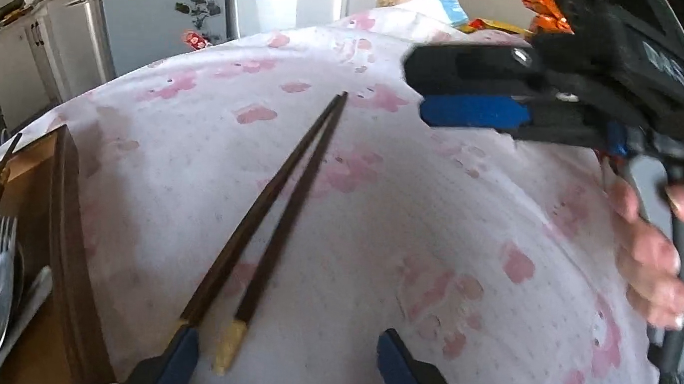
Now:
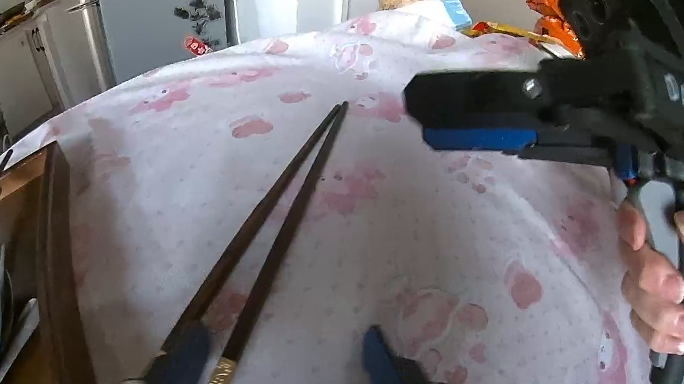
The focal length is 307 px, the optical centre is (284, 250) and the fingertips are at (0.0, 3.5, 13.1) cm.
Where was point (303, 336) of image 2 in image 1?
[309, 302]
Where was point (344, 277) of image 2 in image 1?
[347, 249]
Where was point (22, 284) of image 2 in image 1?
[32, 257]
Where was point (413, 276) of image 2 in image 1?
[411, 250]
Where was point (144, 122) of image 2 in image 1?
[150, 109]
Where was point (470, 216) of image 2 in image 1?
[465, 198]
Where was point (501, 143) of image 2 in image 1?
[495, 121]
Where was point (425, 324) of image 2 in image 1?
[424, 293]
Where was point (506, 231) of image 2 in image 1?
[499, 213]
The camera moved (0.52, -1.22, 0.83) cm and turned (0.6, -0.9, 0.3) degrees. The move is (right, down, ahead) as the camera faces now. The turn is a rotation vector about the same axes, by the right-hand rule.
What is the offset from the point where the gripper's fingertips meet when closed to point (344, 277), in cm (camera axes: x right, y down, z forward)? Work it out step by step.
Match in image 1: (347, 249)
Lens distortion: small
Corrected for the turn = (347, 249) rotated by (-0.6, 0.9, -0.3) degrees = (352, 252)
Parallax in y = 252 - 277 = -25 px
Pixels from centre = 252 - 250 = 2 px
Depth = (focal length * move down - pixels from centre * move ahead) / parallax = (307 * (-1.22) - 2 * 0.83) / (-25) = (-374.54 - 1.66) / (-25) = -376.2 / (-25) = 15.0 cm
Right of the camera = (x - centre x) * depth / focal length = (344 - 284) * 15.0 / 307 = 2.9 cm
Down from the camera = (y - centre y) * depth / focal length = (277 - 250) * 15.0 / 307 = 1.3 cm
Offset = (right, down, depth) - fingertips = (2.9, 1.3, 15.0) - (0.0, 3.5, 13.1) = (2.9, -2.2, 1.9) cm
Between the fingers? no
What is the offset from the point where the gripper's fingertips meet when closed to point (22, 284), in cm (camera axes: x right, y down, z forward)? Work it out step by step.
Match in image 1: (32, 257)
Lens distortion: too large to triangulate
Estimated depth ≈ 12.6 cm
Right of the camera ≈ -15.0 cm
Down from the camera ≈ 1.9 cm
Offset = (right, down, depth) - fingertips = (-15.0, 1.9, 12.6) - (0.0, 3.5, 13.1) = (-15.0, -1.6, -0.5) cm
Between the fingers? no
